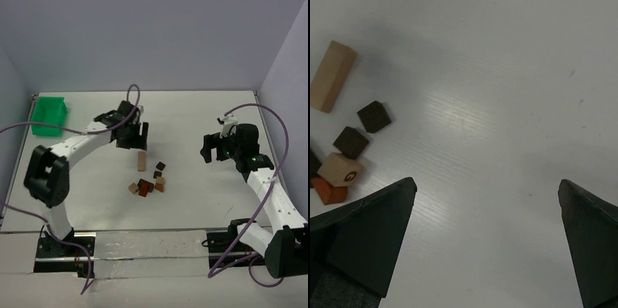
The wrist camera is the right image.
Q: The gripper tips — how far from the marked tan cube at 341,169? A rough figure will do.
A: The marked tan cube at 341,169 lies roughly 0.22 m from the fingertips.
Q: The gripper tips — how far from the long tan block at 329,76? A rough figure will do.
A: The long tan block at 329,76 lies roughly 0.29 m from the fingertips.
